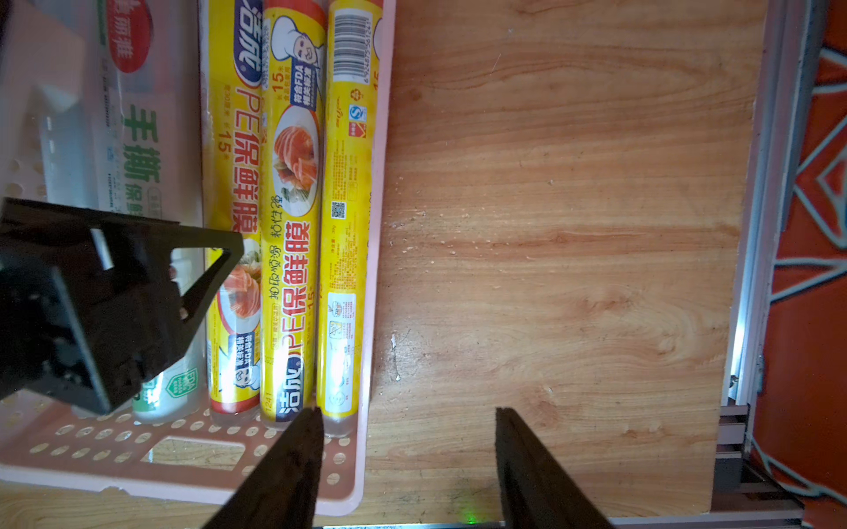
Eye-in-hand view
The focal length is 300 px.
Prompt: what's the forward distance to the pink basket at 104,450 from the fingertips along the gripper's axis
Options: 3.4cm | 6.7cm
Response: 6.7cm

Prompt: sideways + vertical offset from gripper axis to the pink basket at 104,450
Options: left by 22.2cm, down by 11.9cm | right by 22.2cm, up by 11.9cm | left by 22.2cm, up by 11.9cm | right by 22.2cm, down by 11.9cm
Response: left by 22.2cm, down by 11.9cm

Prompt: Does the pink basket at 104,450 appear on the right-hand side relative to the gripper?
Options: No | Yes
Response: No

